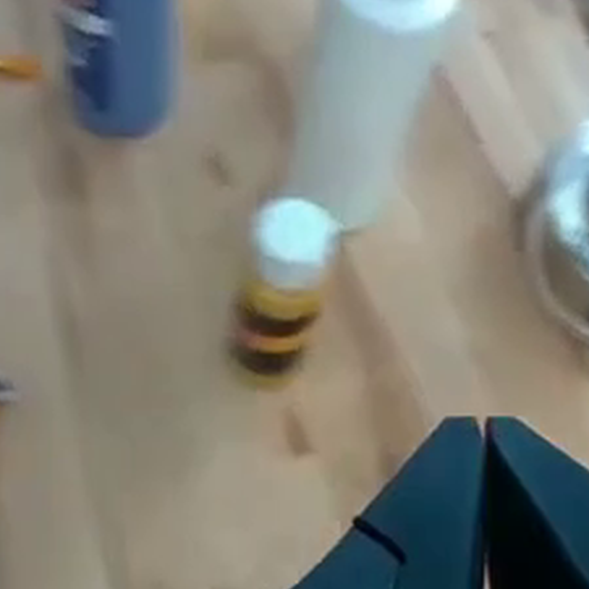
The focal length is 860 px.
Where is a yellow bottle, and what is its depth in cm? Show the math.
Pixel: (294, 234)
Edges: (246, 283), (320, 301)
Apparent size = √((320 − 246)² + (301 − 283)²) = 76 px
Real size ≈ 2.7 cm
Depth = focal length × real size ÷ apparent size = 860 × 2.7 ÷ 76 = 30.6 cm
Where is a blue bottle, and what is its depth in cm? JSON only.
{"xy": [113, 64], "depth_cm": 37.0}
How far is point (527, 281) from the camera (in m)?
0.436
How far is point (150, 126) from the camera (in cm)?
41.6
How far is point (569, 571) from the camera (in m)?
0.069
